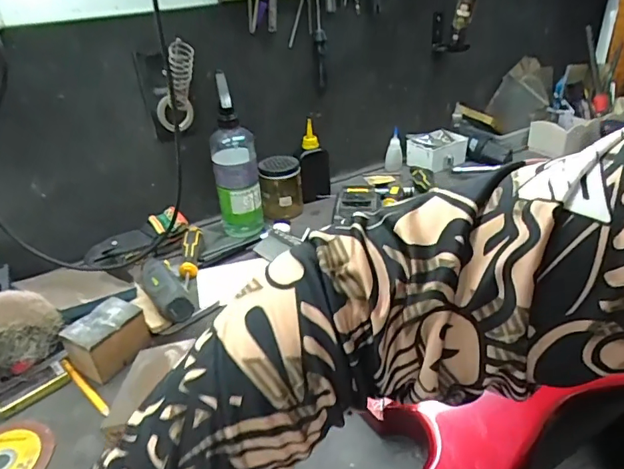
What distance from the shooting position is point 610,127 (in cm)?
87.0

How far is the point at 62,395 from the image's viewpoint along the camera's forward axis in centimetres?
49.8

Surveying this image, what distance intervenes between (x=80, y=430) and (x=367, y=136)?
835 mm

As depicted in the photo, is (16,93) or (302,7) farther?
(302,7)

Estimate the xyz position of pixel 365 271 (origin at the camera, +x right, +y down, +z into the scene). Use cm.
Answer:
(2.8, 1.9, 24.3)

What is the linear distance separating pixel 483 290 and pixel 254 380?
0.120 metres

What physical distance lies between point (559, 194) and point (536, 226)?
0.018 m

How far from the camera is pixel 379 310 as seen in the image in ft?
0.787

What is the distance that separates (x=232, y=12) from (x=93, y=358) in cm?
53.2

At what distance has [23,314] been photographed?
49.2 cm

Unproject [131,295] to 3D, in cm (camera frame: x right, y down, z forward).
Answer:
(-23.4, 7.9, 60.6)

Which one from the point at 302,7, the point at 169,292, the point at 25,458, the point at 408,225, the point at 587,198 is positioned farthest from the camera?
the point at 302,7

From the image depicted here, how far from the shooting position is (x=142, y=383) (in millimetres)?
469

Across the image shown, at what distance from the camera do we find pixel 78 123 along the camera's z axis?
67.0cm

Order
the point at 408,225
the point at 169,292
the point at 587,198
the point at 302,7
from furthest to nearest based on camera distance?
the point at 302,7
the point at 169,292
the point at 408,225
the point at 587,198

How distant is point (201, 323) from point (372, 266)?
38.3 centimetres

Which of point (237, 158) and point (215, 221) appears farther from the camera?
point (215, 221)

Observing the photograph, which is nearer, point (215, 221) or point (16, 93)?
point (16, 93)

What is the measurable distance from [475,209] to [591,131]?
0.812 meters

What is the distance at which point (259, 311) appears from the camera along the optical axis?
0.829ft

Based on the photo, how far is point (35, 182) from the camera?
25.65 inches

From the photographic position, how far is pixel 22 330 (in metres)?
0.483

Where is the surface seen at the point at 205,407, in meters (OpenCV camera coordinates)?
(-0.052, 0.084, 0.228)
